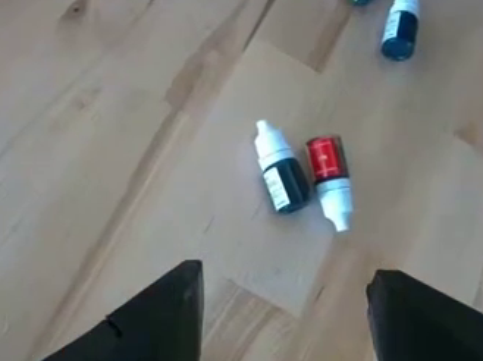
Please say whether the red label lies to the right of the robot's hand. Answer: yep
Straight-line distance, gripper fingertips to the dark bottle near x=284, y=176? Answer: about 14.2 cm
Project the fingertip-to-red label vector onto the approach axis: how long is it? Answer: about 15.2 cm
